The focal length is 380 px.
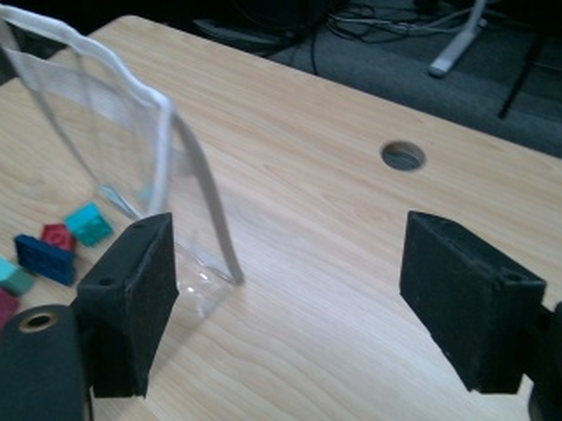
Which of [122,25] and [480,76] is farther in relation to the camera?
[480,76]

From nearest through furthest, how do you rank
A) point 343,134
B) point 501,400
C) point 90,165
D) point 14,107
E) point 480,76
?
point 501,400 < point 90,165 < point 343,134 < point 14,107 < point 480,76

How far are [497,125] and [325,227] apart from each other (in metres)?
1.350

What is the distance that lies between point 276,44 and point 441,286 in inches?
73.82

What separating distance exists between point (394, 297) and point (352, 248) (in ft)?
0.192

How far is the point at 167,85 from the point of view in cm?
53.2

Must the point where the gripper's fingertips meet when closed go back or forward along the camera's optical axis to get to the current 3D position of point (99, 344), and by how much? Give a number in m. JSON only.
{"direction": "back", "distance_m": 0.047}

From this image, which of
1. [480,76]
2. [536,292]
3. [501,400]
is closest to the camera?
[536,292]

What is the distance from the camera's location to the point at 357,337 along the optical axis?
31.6cm

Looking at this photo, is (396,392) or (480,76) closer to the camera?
(396,392)

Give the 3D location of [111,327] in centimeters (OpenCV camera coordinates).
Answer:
(-3.0, 2.0, 6.5)

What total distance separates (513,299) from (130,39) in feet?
2.235

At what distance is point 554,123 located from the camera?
1.458 meters

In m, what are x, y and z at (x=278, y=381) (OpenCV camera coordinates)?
(-0.002, 0.132, 0.295)

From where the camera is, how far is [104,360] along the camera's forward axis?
66mm

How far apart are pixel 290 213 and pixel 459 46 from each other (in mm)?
1685

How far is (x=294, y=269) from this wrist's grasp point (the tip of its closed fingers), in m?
0.247

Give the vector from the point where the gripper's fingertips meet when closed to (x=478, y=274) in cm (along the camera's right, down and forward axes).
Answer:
(3.5, 0.5, -4.1)

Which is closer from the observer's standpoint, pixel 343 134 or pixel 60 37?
pixel 60 37

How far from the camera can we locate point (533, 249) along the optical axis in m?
0.369

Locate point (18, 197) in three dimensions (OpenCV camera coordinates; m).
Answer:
(-0.295, -0.015, 0.408)

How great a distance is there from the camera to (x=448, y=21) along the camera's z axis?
1.885 metres

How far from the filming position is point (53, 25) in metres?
0.225

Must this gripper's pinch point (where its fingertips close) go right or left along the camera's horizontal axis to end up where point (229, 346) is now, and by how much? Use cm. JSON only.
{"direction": "left", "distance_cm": 4.4}

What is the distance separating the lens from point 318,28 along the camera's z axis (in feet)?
6.176

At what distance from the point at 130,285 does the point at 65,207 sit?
391 mm

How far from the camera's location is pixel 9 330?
0.191 ft
